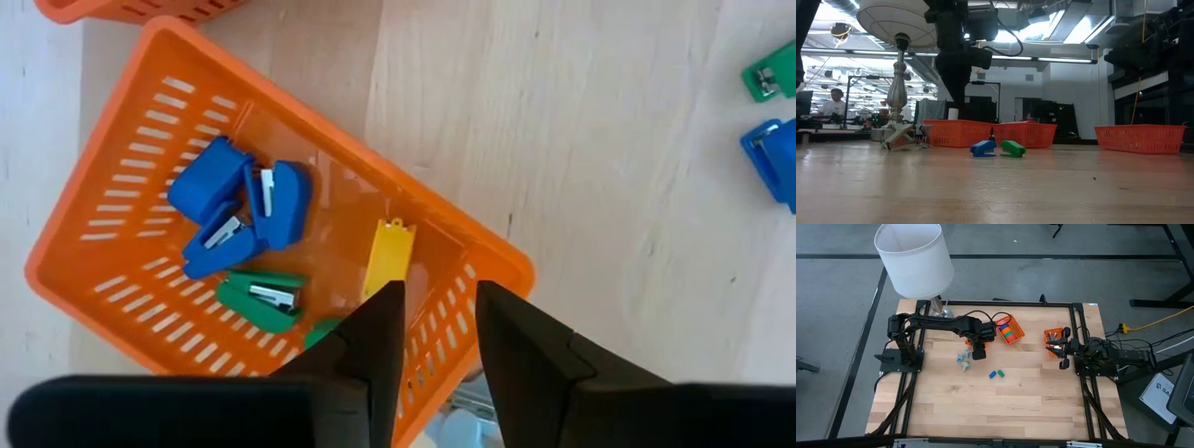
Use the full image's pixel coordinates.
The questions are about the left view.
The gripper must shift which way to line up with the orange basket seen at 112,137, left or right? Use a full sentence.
To reach the orange basket seen at 112,137, the hand has to go left.
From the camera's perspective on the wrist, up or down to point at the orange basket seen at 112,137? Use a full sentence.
To point straight at the orange basket seen at 112,137, the robot's hand shifts in its camera picture up.
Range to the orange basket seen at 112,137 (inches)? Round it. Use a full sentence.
From the look of it, the orange basket seen at 112,137 is 6 in from the camera.
